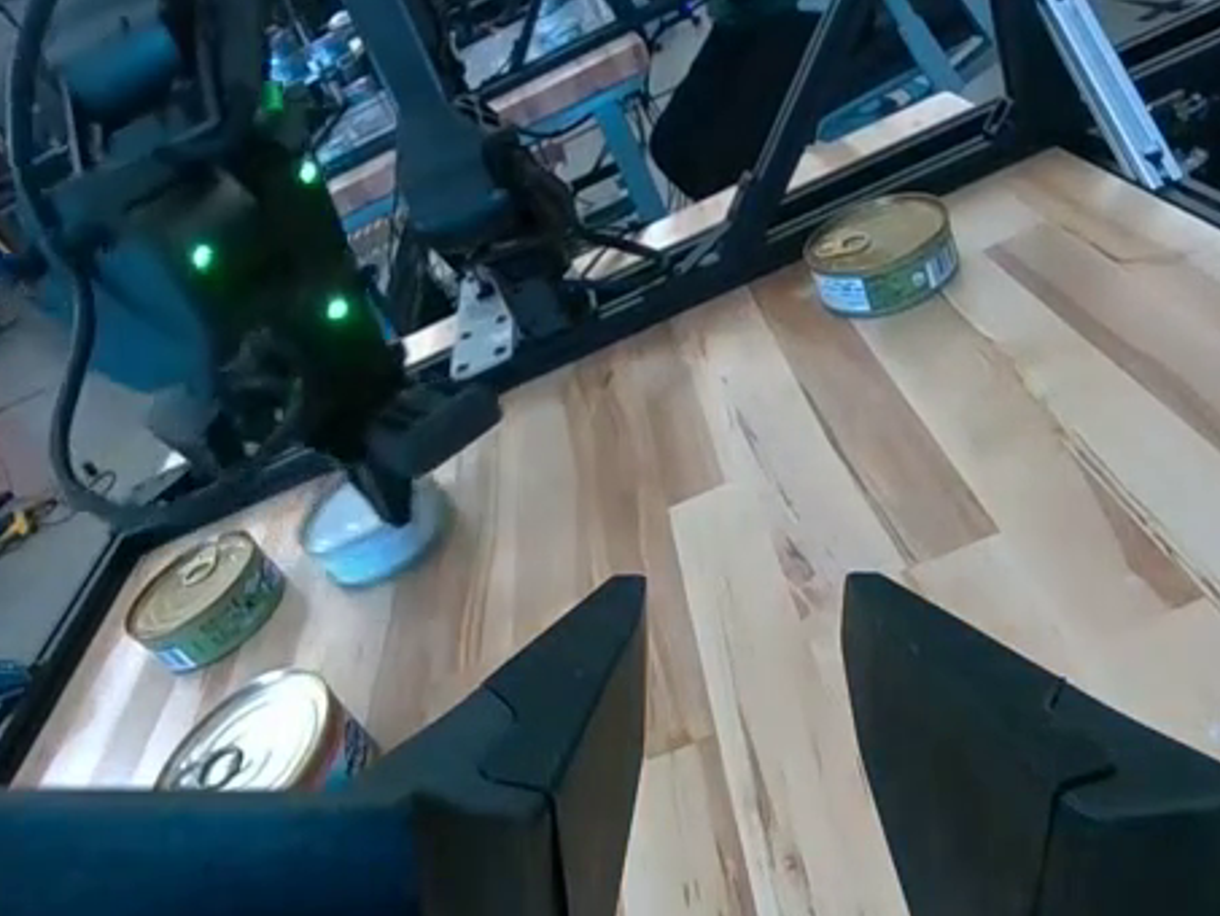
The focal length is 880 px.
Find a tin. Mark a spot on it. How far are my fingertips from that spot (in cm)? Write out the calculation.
Where the fingertips would meet: at (757, 618), depth ≈ 11.0 cm
Tin: at (882, 254), depth ≈ 49.7 cm
Ahead = object depth − fingertip depth = 49.7 − 11.0 = 38.7 cm
Right of the fingertips ≈ 10.7 cm
Down from the fingertips ≈ -13.9 cm
Straight-line distance = √(ahead² + right² + down²) = √(38.7² + 10.7² + (-13.9)²) = 42.5 cm
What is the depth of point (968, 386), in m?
0.43
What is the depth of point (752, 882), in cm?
28.0
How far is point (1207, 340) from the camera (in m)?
0.39
